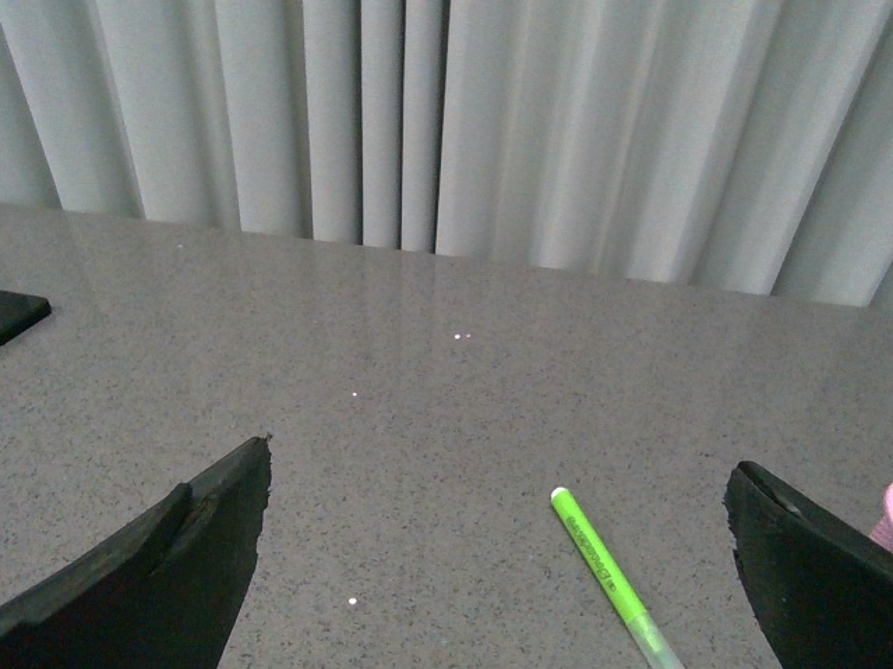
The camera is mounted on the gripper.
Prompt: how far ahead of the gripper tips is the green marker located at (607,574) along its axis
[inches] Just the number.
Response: 5.5

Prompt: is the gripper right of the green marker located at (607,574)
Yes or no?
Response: no

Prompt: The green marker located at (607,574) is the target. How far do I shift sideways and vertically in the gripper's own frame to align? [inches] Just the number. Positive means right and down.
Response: (3.5, 8.5)

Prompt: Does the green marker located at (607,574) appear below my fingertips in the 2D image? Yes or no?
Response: yes

